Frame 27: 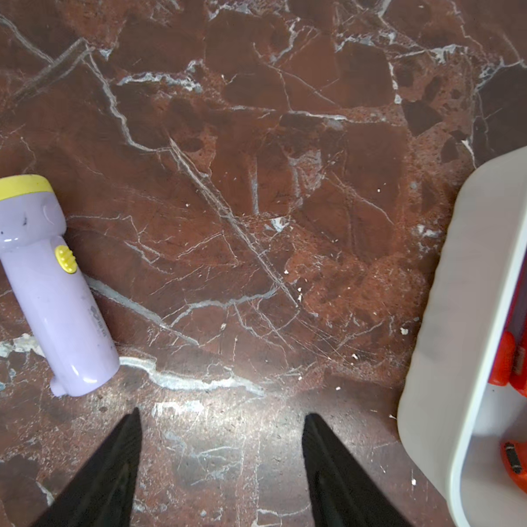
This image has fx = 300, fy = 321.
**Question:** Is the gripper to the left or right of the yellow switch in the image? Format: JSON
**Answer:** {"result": "right"}

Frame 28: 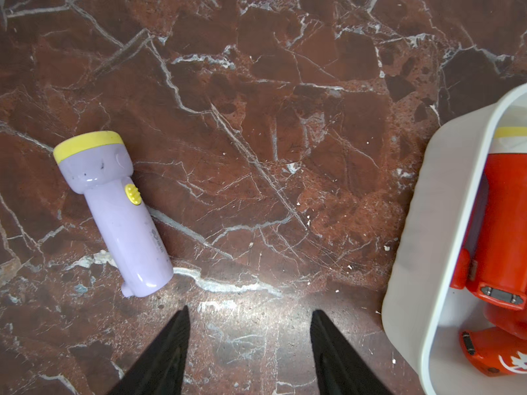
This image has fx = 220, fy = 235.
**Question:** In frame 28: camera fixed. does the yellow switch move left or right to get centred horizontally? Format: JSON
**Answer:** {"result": "right"}

